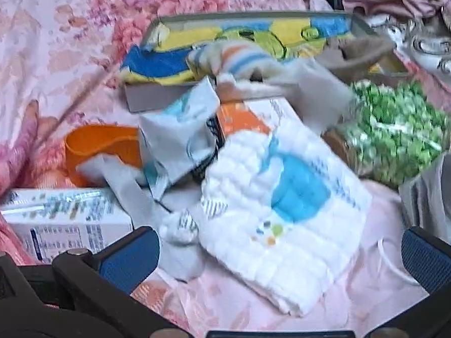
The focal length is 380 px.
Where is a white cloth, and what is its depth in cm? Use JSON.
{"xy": [285, 225], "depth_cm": 26.6}
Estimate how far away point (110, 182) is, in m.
0.245
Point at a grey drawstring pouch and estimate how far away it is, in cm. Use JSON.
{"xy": [447, 200], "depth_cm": 25.2}
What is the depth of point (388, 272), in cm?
25.2
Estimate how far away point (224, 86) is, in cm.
36.7
